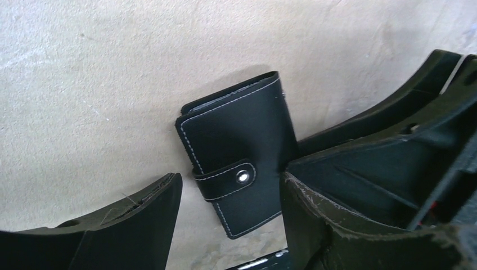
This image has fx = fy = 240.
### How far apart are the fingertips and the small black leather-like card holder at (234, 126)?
33 millimetres

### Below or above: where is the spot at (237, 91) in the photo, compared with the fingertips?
above

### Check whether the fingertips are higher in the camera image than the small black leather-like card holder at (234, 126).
no

